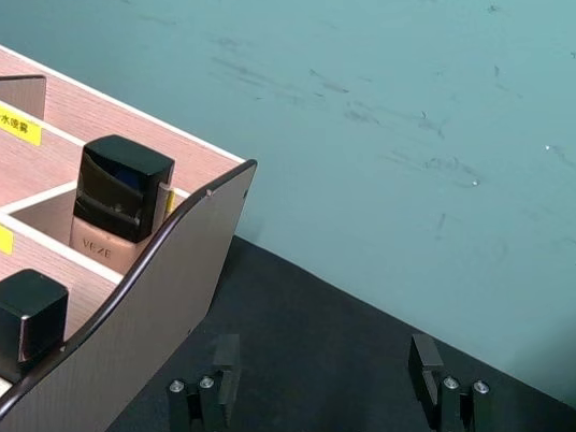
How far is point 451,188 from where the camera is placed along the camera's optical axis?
1.241 feet

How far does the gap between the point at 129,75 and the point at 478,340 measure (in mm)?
454

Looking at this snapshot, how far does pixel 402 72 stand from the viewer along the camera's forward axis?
0.359 meters

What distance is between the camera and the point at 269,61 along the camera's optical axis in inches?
15.59

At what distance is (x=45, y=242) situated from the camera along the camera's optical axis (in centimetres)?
19.8

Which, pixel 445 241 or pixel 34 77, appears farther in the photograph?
pixel 445 241

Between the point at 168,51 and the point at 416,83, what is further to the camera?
the point at 168,51

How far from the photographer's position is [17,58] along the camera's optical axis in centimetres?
30.4

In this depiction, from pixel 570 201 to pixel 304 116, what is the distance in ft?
0.804

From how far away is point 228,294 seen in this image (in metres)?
0.365

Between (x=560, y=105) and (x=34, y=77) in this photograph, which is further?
(x=560, y=105)

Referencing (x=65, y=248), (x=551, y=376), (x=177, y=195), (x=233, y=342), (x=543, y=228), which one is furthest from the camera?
(x=551, y=376)

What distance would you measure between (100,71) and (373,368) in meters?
0.408

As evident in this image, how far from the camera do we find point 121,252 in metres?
0.219

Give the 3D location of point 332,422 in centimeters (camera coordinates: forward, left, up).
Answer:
(28.8, -3.1, -14.2)

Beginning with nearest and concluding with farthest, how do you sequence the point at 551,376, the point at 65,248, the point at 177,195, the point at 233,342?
the point at 233,342
the point at 65,248
the point at 177,195
the point at 551,376

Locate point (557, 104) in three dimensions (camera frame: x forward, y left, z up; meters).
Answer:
(0.327, -0.216, 0.089)

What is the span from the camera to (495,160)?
1.172ft

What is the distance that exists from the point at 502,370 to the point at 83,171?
0.423 metres

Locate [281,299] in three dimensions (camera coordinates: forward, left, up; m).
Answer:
(0.383, 0.006, -0.075)

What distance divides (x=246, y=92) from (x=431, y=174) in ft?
0.632

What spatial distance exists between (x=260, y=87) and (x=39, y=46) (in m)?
0.268

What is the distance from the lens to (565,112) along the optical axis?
1.073ft
